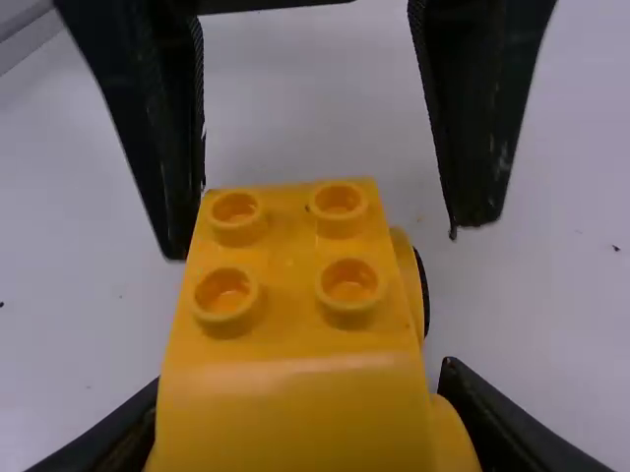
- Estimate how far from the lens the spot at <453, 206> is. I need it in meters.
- The depth of the spot at <453, 206> is 0.093 m.
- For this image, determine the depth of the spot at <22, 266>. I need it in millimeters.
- From the lens, the spot at <22, 266> is about 143 mm away.
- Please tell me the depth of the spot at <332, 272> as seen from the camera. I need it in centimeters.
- The distance from the camera to the spot at <332, 272> is 6.8 cm.
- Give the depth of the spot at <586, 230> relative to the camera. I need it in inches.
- Measured from the camera, the spot at <586, 230> is 5.3 in away.
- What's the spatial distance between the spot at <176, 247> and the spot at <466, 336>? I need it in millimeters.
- distance from the spot at <176, 247> to the spot at <466, 336> is roughly 83 mm
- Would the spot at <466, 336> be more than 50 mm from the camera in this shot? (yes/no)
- yes
